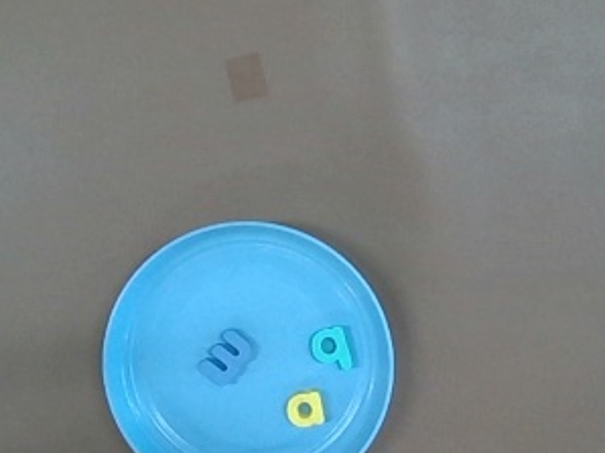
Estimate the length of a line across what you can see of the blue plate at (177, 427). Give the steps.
Physical span ≈ 19.9 cm
Opposite edges: (102, 364), (394, 364)
Span in pixels = 394 - 102 = 292 px
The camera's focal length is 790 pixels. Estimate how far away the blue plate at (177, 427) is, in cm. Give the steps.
Depth = focal length * physical span / span in pixels = 790 * 19.9 / 292 = 53.8 cm
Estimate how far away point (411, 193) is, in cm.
54.2
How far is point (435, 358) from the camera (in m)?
0.554
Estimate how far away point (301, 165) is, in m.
0.543
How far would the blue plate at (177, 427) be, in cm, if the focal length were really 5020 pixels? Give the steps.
Depth = focal length * physical span / span in pixels = 5020 * 19.9 / 292 = 342.1 cm
